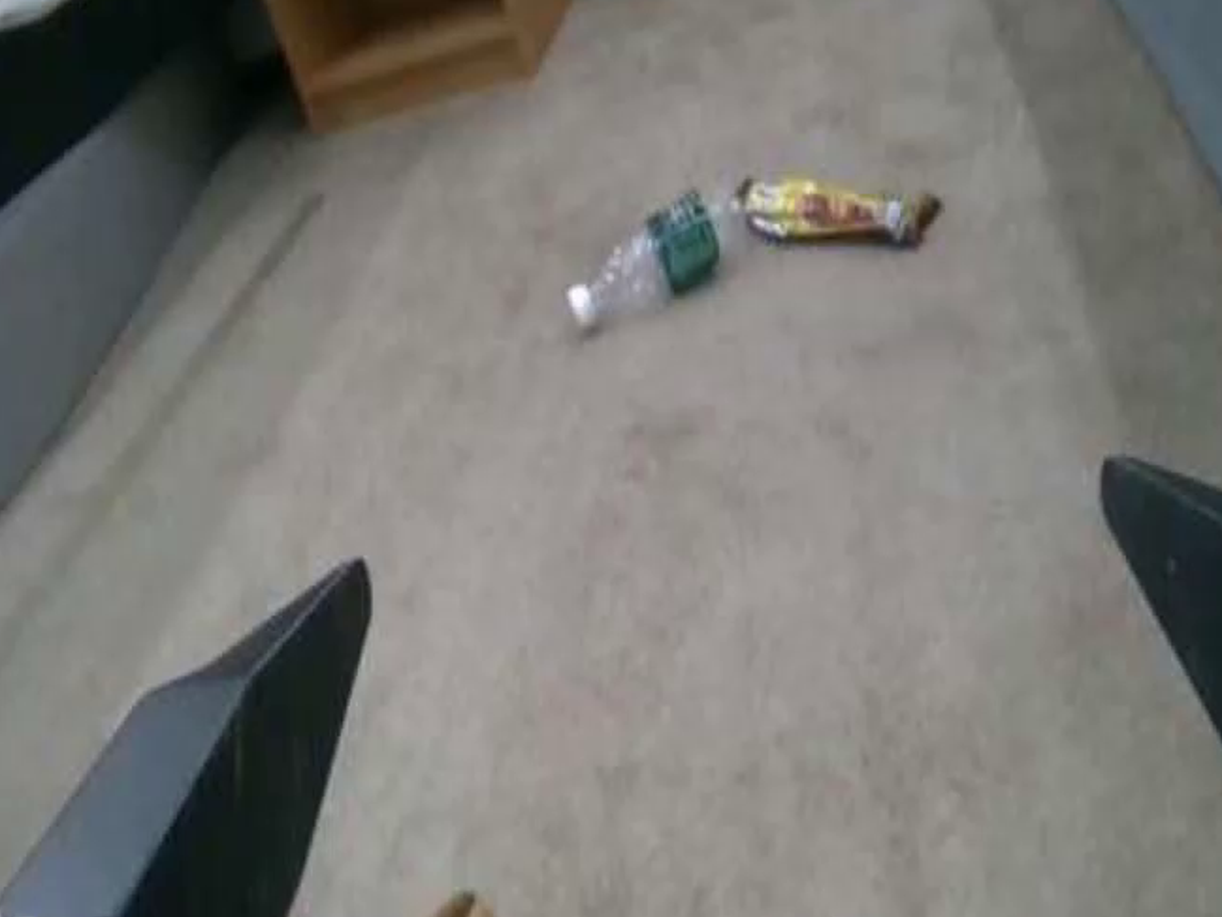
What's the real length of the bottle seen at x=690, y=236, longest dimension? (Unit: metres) 0.181 metres
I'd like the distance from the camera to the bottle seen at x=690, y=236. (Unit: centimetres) 86.1 centimetres
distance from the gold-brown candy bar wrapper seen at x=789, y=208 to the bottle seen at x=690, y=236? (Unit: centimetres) 11.0 centimetres
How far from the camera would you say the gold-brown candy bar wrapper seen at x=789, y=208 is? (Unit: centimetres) 90.3 centimetres
